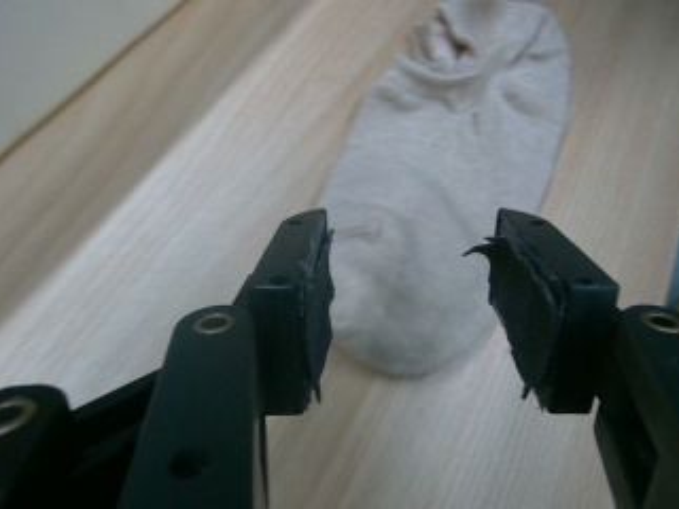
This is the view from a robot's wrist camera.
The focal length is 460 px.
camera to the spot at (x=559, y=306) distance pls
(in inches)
2.9 in
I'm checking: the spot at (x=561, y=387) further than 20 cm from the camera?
no
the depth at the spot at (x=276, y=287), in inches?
3.1 in
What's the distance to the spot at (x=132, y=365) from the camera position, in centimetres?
14.8 cm
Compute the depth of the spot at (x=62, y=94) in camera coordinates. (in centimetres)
17.7 cm
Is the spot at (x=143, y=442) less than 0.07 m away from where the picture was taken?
yes
